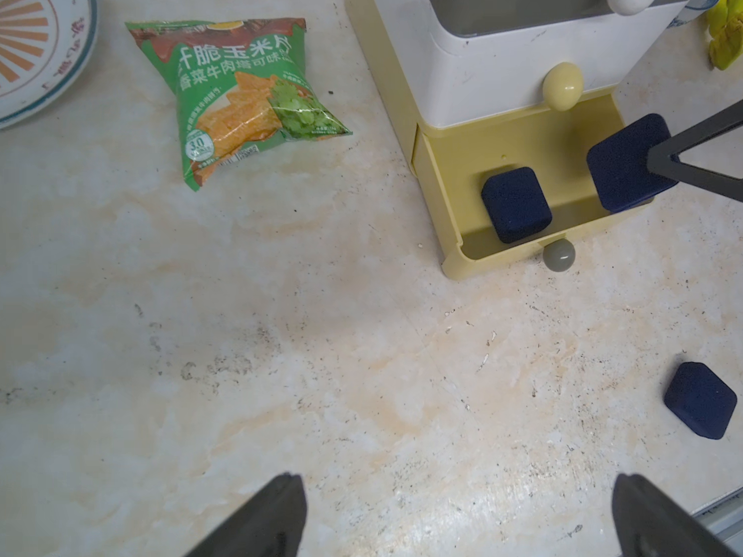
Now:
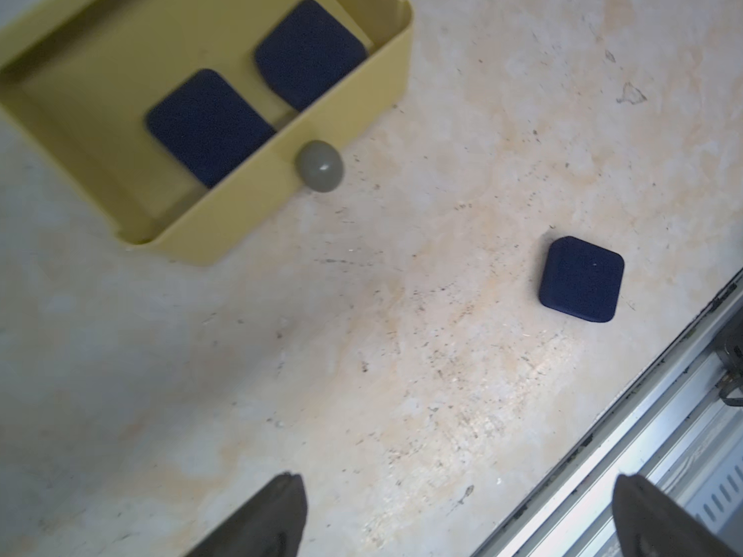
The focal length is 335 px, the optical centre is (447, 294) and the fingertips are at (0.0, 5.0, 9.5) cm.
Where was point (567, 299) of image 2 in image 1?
[694, 409]
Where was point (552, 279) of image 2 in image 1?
[684, 389]
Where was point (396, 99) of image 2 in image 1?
[607, 225]
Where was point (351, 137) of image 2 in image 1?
[576, 239]
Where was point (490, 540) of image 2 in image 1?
out of view
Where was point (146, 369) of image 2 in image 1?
[401, 327]
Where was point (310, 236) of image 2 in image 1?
[528, 286]
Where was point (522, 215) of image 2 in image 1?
[665, 333]
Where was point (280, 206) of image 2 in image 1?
[517, 260]
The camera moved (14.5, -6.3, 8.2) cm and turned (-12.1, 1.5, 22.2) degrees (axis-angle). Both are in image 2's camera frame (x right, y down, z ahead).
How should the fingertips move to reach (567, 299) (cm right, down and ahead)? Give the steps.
Same point in image 1: (694, 409)
Lens distortion: small
Corrected for the turn = (694, 409) rotated by (12.1, -1.5, -22.2) degrees = (687, 240)
Shift in x = 687 − 567 = 120 px
Pixels from centre = 687 − 447 = 240 px
Depth = (focal length × move right − pixels from centre × move ahead) / shift = (335 × 14.5 − 240 × 8.2) / 120 = (4857.5 − 1968) / 120 = 2889.5 / 120 = 24.1 cm
Right of the camera = (x − centre x) × depth / focal length = (567 − 447) × 24.1 / 335 = 8.6 cm
Down from the camera = (y − centre y) × depth / focal length = (299 − 294) × 24.1 / 335 = 0.4 cm
Offset = (right, down, depth) − fingertips = (8.6, 0.4, 24.1) − (0.0, 5.0, 9.5) = (8.6, -4.6, 14.6) cm
If I closed now, would that point be between the fingertips? no
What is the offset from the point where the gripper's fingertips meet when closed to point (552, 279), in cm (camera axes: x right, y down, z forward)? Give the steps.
Same point in image 1: (684, 389)
Lens distortion: small
Corrected for the turn = (684, 389) rotated by (12.1, -1.5, -22.2) degrees = (674, 225)
Shift in x = 674 − 552 = 122 px
Pixels from centre = 674 − 447 = 227 px
Depth = (focal length × move right − pixels from centre × move ahead) / shift = (335 × 14.5 − 227 × 8.2) / 122 = (4857.5 − 1861.4) / 122 = 2996.1 / 122 = 24.6 cm
Right of the camera = (x − centre x) × depth / focal length = (552 − 447) × 24.6 / 335 = 7.7 cm
Down from the camera = (y − centre y) × depth / focal length = (279 − 294) × 24.6 / 335 = -1.1 cm
Offset = (right, down, depth) − fingertips = (7.7, -1.1, 24.6) − (0.0, 5.0, 9.5) = (7.7, -6.1, 15.1) cm
If I closed now, would that point be between the fingertips? no
